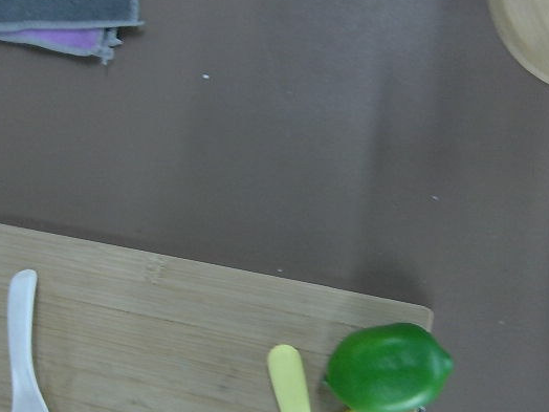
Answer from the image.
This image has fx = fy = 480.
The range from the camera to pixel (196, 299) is 12.9 in.
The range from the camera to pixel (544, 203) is 12.9 in.
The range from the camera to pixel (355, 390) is 10.8 in.
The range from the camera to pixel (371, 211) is 13.3 in.
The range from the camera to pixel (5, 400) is 13.0 in.
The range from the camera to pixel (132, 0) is 14.0 in.
